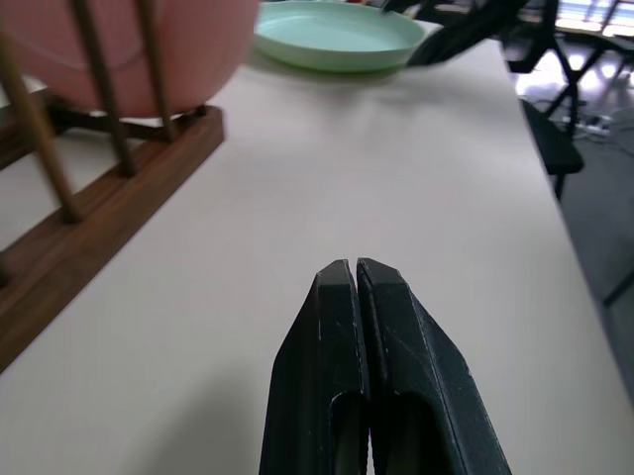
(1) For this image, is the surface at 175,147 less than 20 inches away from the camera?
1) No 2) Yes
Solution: 2
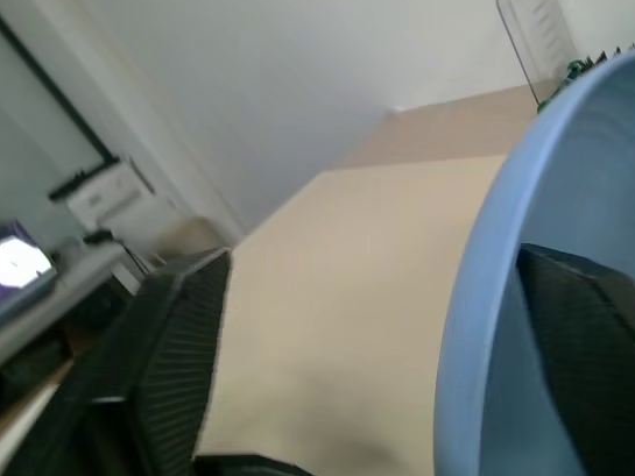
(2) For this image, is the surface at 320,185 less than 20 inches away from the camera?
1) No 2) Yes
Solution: 1
